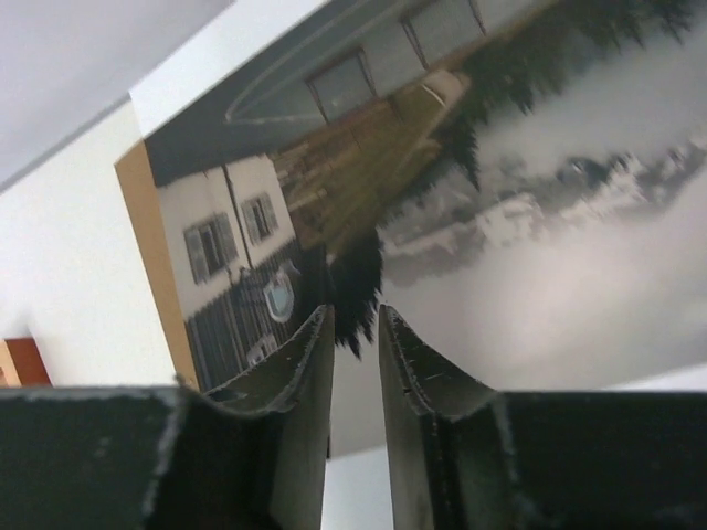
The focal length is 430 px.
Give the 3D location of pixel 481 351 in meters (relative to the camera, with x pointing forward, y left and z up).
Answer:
(0.188, -0.053, -0.037)

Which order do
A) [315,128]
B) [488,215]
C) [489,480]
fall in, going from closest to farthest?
[489,480], [488,215], [315,128]

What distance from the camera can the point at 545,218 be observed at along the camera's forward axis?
18.2cm

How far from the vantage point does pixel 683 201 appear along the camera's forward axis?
161mm

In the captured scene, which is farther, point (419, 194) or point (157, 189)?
point (157, 189)

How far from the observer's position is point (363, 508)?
20.5 cm

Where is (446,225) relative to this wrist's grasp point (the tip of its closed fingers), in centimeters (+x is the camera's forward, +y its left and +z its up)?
(5.0, -4.2, 3.6)

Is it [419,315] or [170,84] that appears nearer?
[419,315]

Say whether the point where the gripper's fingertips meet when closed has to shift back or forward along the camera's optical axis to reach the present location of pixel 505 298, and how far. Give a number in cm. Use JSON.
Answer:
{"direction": "forward", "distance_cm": 3.6}

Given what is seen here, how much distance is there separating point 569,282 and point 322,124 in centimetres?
14.8

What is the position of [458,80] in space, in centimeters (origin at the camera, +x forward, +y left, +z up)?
(20.3, -4.7, 8.9)

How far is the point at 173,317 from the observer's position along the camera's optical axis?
0.891 ft

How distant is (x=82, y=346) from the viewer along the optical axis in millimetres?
310

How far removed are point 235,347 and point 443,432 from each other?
0.221 m

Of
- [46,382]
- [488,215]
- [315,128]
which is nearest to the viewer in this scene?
[488,215]

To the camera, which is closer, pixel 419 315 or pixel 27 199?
pixel 419 315

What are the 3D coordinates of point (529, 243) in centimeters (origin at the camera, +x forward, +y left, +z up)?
(18.3, -7.3, 1.0)

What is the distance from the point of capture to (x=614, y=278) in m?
0.168

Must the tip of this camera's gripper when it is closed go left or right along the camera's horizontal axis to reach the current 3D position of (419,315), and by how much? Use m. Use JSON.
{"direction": "right", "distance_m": 0.030}

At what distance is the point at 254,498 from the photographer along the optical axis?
0.051 meters

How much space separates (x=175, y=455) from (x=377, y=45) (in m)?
0.233

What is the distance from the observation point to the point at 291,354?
9.9 centimetres

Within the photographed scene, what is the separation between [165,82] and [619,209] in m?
0.285

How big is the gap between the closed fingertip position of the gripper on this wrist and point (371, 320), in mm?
64

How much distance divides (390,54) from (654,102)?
121 millimetres

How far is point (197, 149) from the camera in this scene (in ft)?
0.901

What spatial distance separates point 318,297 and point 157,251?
0.127 metres
